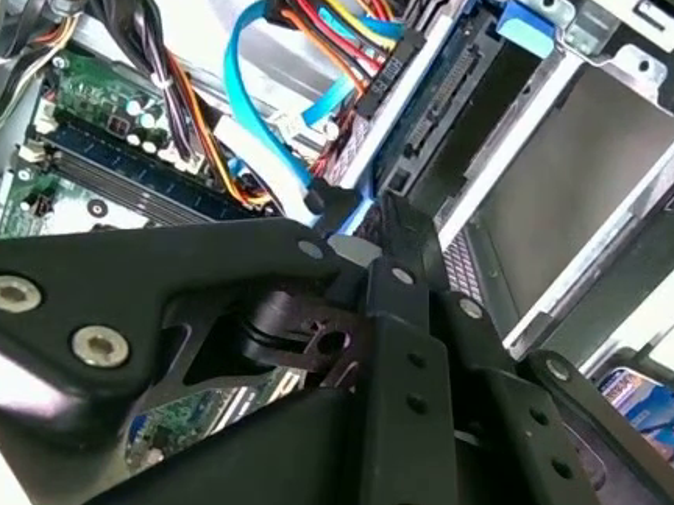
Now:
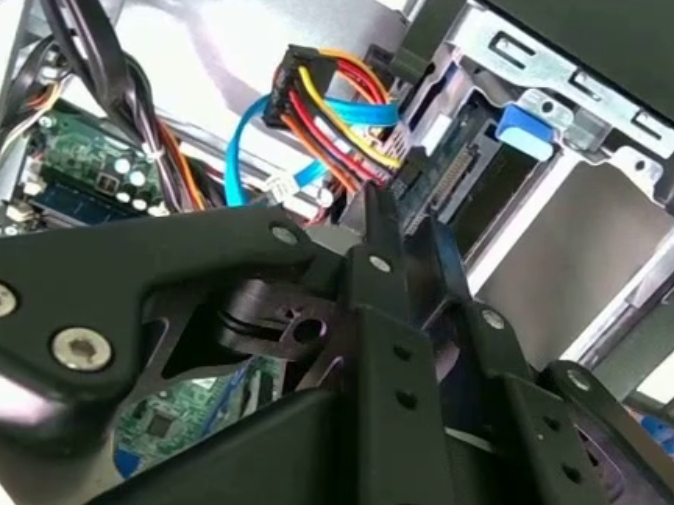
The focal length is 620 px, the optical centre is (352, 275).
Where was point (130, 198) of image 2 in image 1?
[140, 141]
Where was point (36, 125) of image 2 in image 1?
[49, 65]
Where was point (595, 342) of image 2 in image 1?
[597, 256]
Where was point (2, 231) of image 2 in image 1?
[15, 177]
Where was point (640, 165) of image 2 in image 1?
[644, 66]
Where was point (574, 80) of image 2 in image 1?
out of view
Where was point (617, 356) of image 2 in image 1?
[619, 268]
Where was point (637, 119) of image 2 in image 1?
[639, 8]
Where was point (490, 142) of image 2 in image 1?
[491, 42]
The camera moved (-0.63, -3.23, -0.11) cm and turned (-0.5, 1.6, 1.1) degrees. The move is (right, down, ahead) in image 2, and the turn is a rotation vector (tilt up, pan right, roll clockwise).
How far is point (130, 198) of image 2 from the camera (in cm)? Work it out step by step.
Match in image 1: (140, 141)
Lens distortion: small
With the camera's turn undone = (140, 141) rotated by (0.5, -1.6, -1.1) degrees = (117, 138)
Disparity in y = 138 - 198 = -60 px
Pixels from centre = 138 - 275 = -137 px
Depth = (focal length × move down - pixels from centre × move ahead) / disparity = (620 × (-3.23) - (-137) × (-0.11)) / (-60) = (-2002.6 - 15.07) / (-60) = -2017.67 / (-60) = 33.6 cm
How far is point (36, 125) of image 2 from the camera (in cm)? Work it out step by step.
Match in image 1: (49, 65)
Lens distortion: small
With the camera's turn undone = (49, 65) rotated by (0.5, -1.6, -1.1) degrees = (22, 62)
Disparity in y = 62 - 125 = -63 px
Pixels from centre = 62 - 275 = -213 px
Depth = (focal length × move down - pixels from centre × move ahead) / disparity = (620 × (-3.23) - (-213) × (-0.11)) / (-63) = (-2002.6 - 23.43) / (-63) = -2026.03 / (-63) = 32.2 cm
